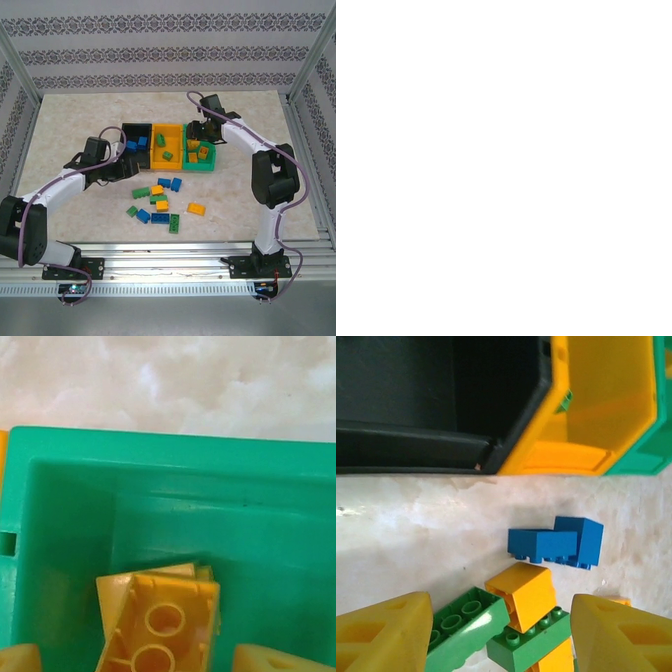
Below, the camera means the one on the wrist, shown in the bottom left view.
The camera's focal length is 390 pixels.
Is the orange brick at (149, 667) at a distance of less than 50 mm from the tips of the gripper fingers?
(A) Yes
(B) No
(A) Yes
